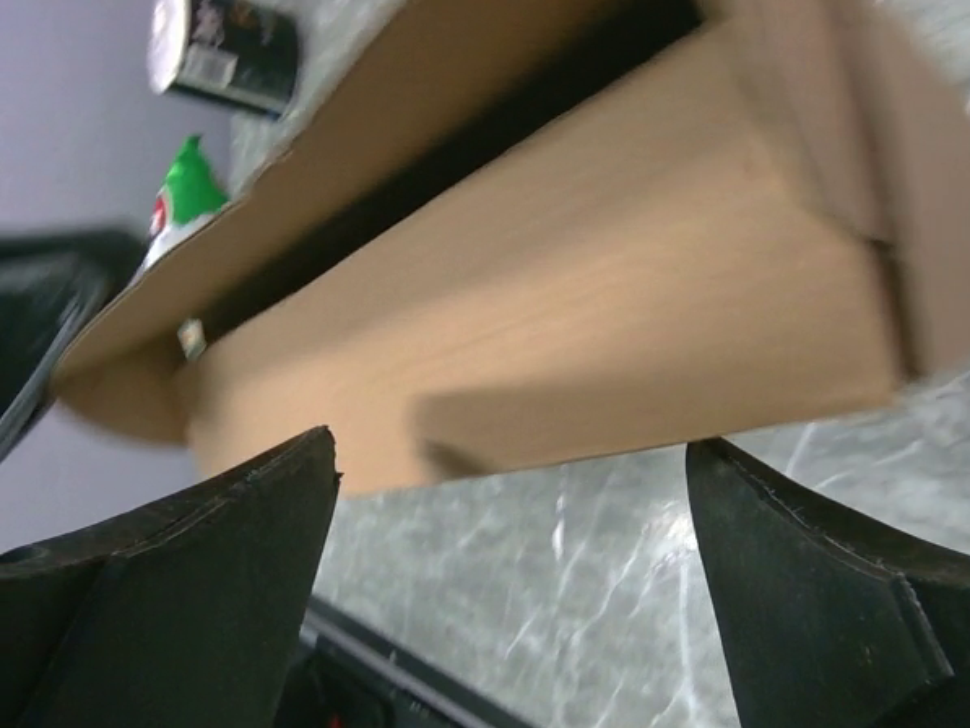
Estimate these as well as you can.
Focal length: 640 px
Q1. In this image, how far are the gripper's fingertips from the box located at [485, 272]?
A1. ~0.041 m.

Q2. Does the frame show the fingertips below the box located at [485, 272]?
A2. Yes.

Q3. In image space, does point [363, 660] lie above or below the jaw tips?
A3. Below.

